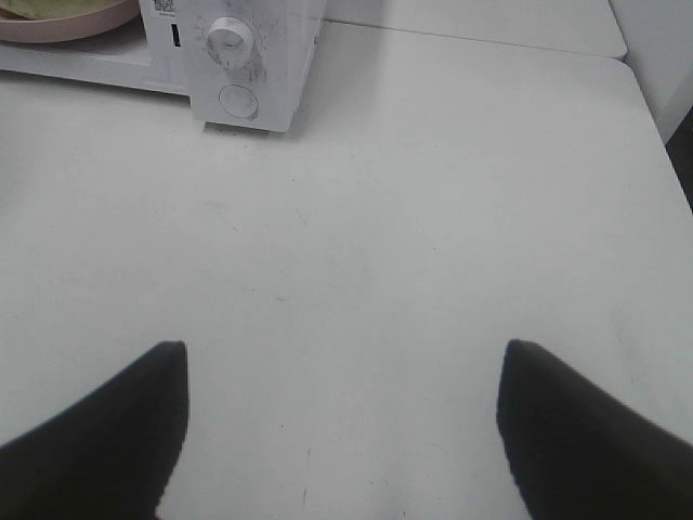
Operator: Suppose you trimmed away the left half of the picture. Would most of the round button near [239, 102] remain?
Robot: No.
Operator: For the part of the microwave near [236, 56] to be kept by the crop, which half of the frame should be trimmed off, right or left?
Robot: Right.
